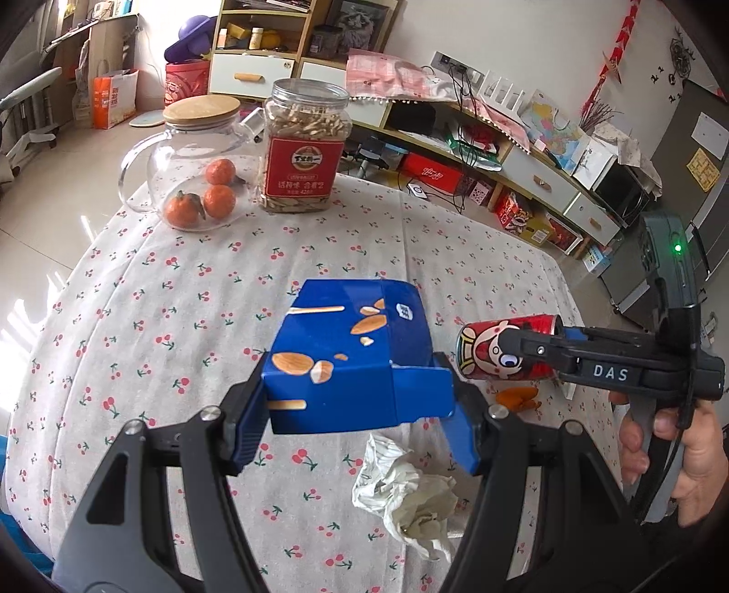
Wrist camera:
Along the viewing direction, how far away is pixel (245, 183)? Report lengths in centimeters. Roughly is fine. 33 centimeters
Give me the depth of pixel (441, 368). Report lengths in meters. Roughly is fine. 0.09 meters
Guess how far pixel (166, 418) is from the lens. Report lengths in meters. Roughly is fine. 0.15 meters
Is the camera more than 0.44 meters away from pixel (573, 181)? yep
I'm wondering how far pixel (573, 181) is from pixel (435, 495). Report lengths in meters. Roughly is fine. 1.50 meters
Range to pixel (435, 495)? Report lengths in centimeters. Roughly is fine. 13 centimeters
